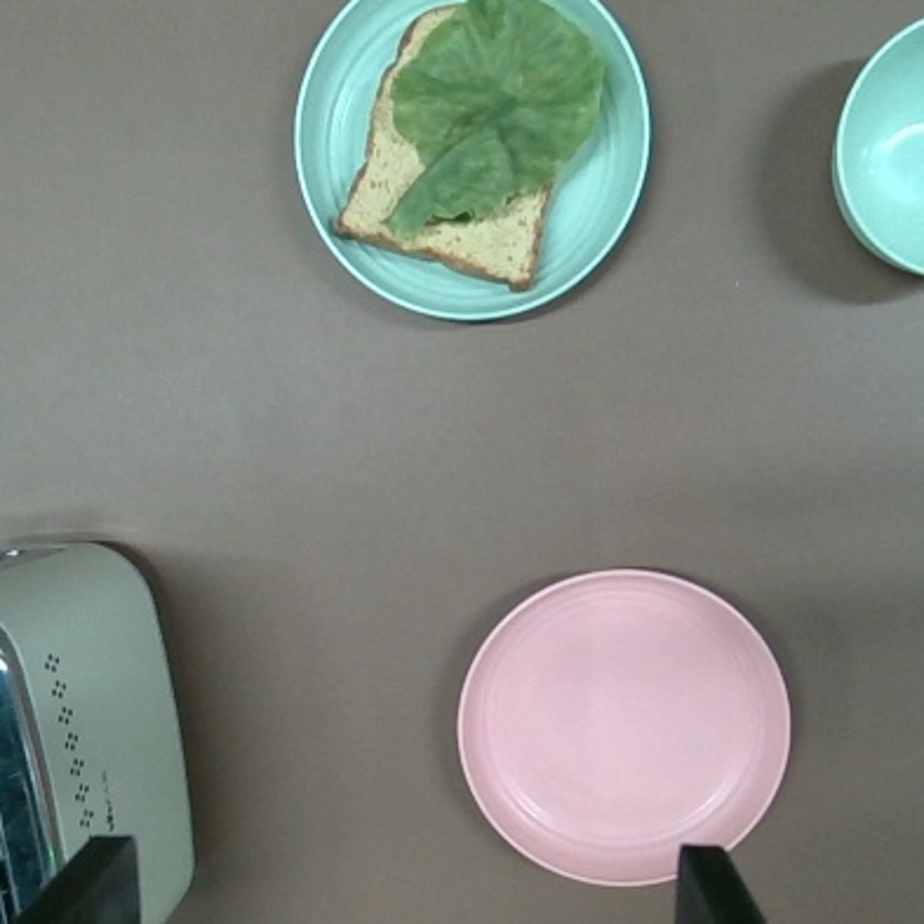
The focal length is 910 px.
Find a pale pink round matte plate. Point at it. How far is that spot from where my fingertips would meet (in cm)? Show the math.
Where the fingertips would meet: at (411, 893), depth ≈ 16.4 cm
Pale pink round matte plate: at (626, 704), depth ≈ 56.4 cm
Ahead = object depth - fingertip depth = 56.4 - 16.4 = 40.0 cm
Right of the fingertips ≈ 10.8 cm
Down from the fingertips ≈ 3.4 cm
Straight-line distance = √(ahead² + right² + down²) = √(40.0² + 10.8² + 3.4²) = 41.6 cm
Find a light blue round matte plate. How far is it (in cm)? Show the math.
Location: (598, 186)
Edge pixels: (297, 148), (647, 148)
Apparent span = 647 - 297 = 350 px
Actual span ≈ 19.7 cm
Distance = focal length · actual span / apparent span = 910 · 19.7 / 350 = 51.2 cm
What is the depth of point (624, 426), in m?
0.544
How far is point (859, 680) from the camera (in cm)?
55.6
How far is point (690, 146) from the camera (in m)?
0.521
